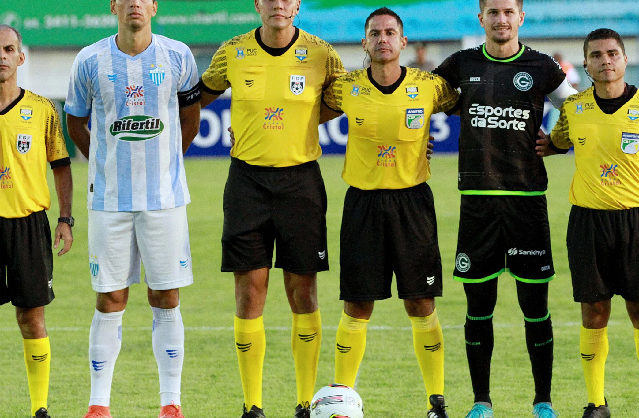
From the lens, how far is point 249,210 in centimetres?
969

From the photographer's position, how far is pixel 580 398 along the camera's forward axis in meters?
11.2

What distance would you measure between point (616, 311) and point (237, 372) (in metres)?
4.77

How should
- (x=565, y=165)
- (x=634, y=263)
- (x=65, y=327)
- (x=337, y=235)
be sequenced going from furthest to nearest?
(x=565, y=165) > (x=337, y=235) > (x=65, y=327) > (x=634, y=263)

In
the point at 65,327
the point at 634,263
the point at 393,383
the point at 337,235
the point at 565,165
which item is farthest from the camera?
the point at 565,165

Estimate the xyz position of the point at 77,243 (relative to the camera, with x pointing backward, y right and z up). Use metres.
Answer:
(-22.63, -2.78, -0.40)

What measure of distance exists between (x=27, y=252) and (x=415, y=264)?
1.88 metres

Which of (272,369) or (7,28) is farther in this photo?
(272,369)

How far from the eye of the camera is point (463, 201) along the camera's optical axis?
9.92m

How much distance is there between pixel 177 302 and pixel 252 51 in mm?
1318

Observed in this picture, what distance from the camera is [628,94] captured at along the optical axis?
957 cm

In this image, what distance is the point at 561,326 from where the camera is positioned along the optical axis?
15235 millimetres

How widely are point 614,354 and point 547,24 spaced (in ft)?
120

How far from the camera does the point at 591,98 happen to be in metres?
9.64

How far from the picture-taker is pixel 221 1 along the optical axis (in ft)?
165

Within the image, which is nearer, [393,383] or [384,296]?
[384,296]

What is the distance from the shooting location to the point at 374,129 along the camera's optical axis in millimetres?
9663

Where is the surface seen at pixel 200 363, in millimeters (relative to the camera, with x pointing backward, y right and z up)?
(-13097, -794, -1030)

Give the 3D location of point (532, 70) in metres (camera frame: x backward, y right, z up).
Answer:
(-9.69, 1.05, 0.68)

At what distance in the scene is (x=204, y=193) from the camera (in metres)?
28.9

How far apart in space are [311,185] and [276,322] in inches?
237

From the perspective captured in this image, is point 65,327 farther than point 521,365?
Yes

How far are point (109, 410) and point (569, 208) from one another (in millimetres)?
16055
